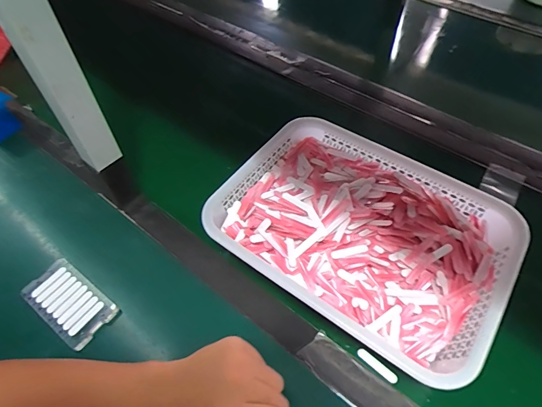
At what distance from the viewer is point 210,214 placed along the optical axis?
479 mm

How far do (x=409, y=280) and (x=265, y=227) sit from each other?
0.652ft

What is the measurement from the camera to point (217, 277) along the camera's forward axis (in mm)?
513

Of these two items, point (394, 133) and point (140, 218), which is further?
point (394, 133)

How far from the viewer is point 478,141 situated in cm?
64.4

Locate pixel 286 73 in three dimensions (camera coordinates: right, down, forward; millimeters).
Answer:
(33, -279, 781)

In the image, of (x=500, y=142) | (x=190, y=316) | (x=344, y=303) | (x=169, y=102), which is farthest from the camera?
(x=169, y=102)

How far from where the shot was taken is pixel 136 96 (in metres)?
0.876

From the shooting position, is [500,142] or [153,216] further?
[500,142]

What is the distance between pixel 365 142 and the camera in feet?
1.813

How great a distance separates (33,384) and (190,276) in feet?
0.719

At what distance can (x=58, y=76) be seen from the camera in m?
0.356

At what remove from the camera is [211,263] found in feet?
1.707

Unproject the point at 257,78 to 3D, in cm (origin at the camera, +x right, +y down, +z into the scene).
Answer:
(-3.2, -29.8, 87.1)

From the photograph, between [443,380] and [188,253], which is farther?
[188,253]

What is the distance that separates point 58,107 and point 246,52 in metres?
0.531

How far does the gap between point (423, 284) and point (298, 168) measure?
23.8 cm

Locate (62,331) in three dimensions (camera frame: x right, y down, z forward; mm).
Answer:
(-259, 158, 452)

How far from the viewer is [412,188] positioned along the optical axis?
1.698 ft

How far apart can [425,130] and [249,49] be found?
437 millimetres

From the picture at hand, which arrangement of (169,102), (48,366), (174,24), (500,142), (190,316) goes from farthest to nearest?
(169,102)
(174,24)
(500,142)
(190,316)
(48,366)

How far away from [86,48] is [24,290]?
0.462 metres

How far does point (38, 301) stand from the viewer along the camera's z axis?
47.7cm
